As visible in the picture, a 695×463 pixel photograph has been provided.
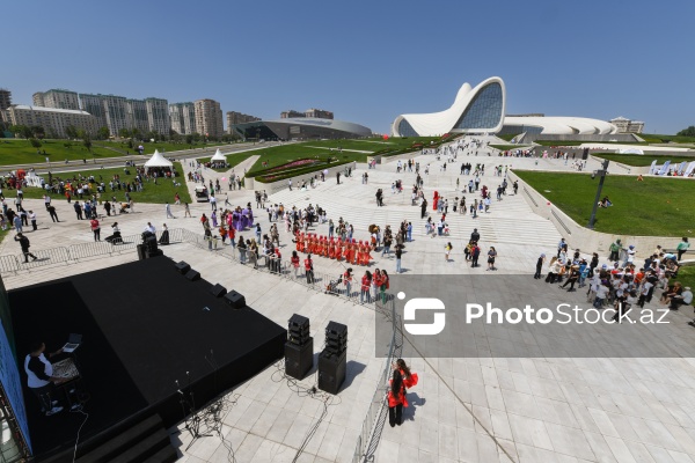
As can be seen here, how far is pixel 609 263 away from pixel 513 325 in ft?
34.8

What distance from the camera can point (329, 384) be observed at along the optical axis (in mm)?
7844

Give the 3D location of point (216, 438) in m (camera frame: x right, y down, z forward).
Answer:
(-2.71, 4.27, 6.67)

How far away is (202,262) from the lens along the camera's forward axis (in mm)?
16062

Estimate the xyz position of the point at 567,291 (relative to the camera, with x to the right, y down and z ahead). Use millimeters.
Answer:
(9501, 2582, 13977)

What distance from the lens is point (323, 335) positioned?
10.3 m

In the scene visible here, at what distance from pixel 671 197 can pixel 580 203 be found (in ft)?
29.1

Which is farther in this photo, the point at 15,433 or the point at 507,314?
the point at 507,314

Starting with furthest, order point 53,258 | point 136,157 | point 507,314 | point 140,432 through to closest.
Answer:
point 136,157
point 53,258
point 507,314
point 140,432

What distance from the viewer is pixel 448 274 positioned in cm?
1541

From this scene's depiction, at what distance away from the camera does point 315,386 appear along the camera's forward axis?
812cm

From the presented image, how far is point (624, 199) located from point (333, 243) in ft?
83.5

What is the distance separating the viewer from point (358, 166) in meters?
47.8

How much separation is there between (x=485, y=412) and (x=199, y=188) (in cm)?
3221

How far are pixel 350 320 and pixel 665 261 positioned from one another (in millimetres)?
15107

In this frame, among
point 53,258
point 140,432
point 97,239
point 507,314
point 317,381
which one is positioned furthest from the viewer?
point 97,239

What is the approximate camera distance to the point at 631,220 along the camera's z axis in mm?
21203

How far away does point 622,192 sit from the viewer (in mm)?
28766

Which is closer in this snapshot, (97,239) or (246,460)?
(246,460)

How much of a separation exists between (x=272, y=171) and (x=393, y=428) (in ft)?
126

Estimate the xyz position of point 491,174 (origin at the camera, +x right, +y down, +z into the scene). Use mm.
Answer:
(17710, -7041, 39656)

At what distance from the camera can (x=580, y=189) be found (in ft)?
99.1

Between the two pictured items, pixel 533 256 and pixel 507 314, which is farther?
pixel 533 256
